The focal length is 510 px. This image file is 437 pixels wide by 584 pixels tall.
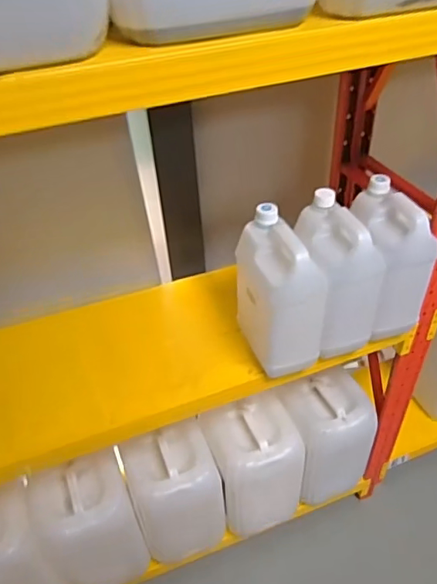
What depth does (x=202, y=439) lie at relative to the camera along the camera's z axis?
1.26 m

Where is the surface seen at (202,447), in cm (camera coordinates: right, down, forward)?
(-4.0, 40.5, 124.1)

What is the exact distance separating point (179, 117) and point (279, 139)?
0.30 m

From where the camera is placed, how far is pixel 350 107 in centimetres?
124.4

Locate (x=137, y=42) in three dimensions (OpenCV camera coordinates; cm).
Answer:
(-9.6, -28.7, 67.7)

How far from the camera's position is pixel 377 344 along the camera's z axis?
114.7cm

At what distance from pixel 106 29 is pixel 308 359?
66.4 centimetres

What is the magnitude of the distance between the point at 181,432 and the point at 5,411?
16.92 inches

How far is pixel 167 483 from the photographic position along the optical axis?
3.769 ft

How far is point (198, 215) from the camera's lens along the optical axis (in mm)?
1335

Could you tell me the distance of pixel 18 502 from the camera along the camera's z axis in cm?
113.8

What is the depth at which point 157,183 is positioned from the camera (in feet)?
4.08

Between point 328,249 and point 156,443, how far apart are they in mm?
663

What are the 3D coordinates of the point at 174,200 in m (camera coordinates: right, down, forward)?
(-0.104, -0.204, 1.286)

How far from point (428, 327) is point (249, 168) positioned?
60.2 cm

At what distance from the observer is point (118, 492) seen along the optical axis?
1.13 m

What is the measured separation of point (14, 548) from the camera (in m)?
1.08

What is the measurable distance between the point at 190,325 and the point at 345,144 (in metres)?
0.57
